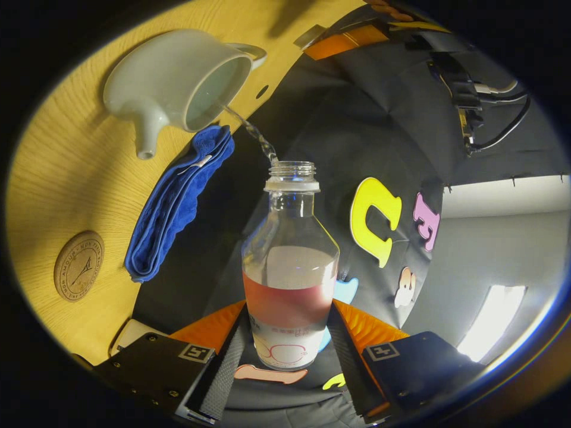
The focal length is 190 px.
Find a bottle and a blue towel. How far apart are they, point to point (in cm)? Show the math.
Bottle: at (290, 250), depth ≈ 9.2 cm
Blue towel: at (169, 213), depth ≈ 24.1 cm
Gap across the image ≈ 17.7 cm
Depth gap = 24.1 − 9.2 = 14.9 cm
Distance = √(gap across the image² + depth gap²) = √(17.7² + 14.9²) = 23.1 cm
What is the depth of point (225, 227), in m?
0.475
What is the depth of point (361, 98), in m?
0.539
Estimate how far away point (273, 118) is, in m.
0.481
